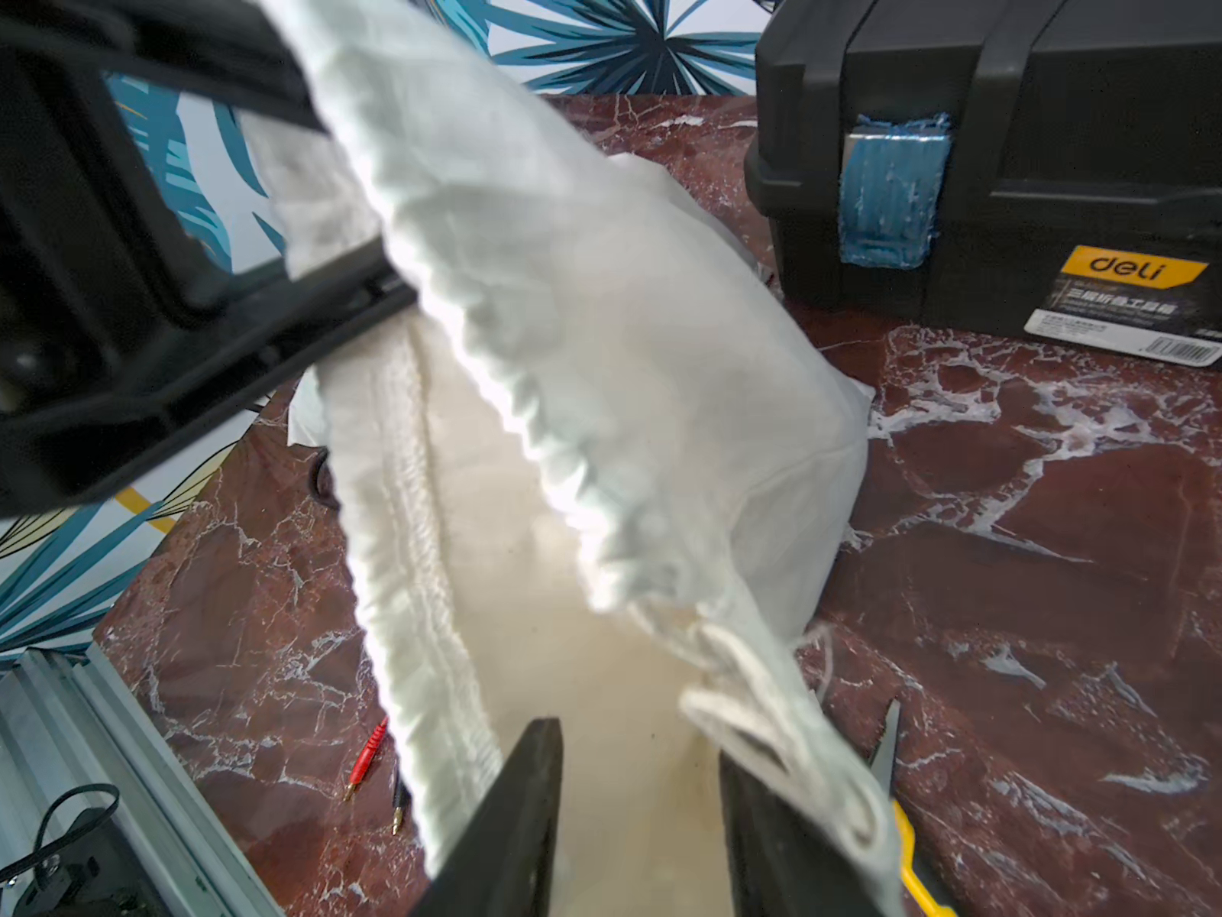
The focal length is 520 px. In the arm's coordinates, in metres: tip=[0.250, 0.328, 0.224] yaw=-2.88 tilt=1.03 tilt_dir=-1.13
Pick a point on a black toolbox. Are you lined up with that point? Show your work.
Black toolbox: pixel (1162, 208)
Going straight down, the gripper lands at: (759, 770)
Gap right in the image ~ 0.202 m
Gap up in the image ~ 0.191 m
Image right, in the arm's axes = (cos(yaw), sin(yaw)) = (cos(-2.88), sin(-2.88)) = (-0.966, -0.259)
Image up, in the arm's axes = (-sin(yaw), cos(yaw)) = (0.259, -0.966)
Move = gap right * image right + gap up * image up = 0.202 * (-0.966, -0.259) + 0.191 * (0.259, -0.966) = (-0.146, -0.237) m
Target = tip + move = (0.250, 0.328) + (-0.146, -0.237) = (0.104, 0.091) m
Length of the move = sqrt((-0.146)**2 + (-0.237)**2) = 0.278 m
Lined up (within 0.02 m)? 0.278 >= 0.02, so no
